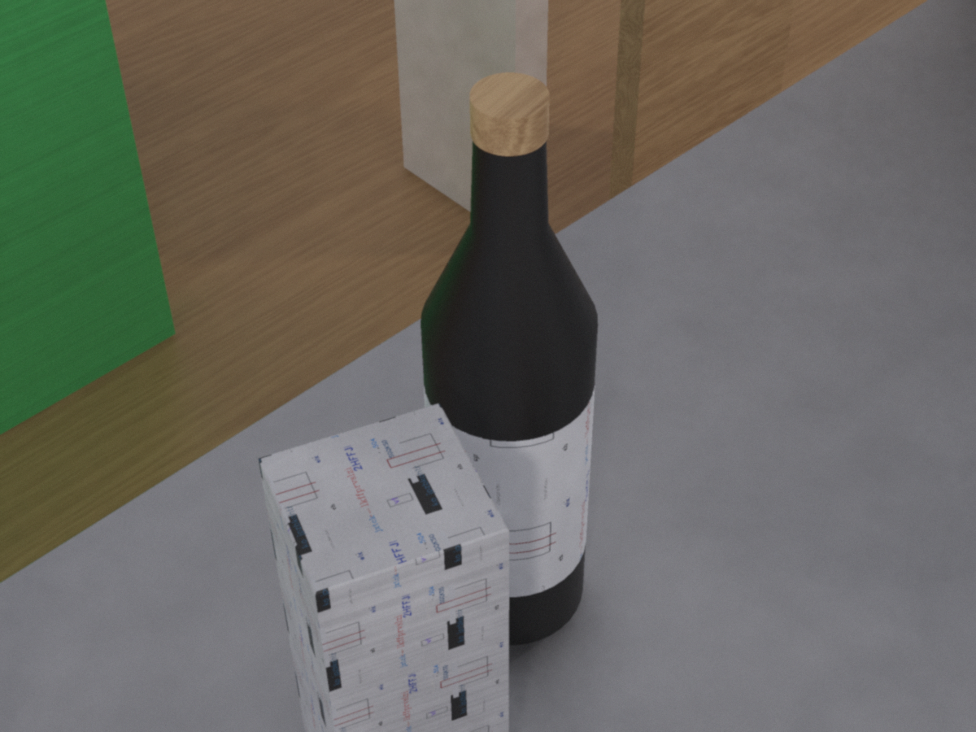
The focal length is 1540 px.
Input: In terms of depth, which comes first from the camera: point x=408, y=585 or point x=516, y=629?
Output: Point x=408, y=585
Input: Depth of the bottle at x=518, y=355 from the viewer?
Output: 62.7 centimetres
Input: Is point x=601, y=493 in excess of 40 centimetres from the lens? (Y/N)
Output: Y
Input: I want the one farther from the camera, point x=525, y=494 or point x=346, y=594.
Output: Point x=525, y=494
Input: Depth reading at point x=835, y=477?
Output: 83.8 centimetres
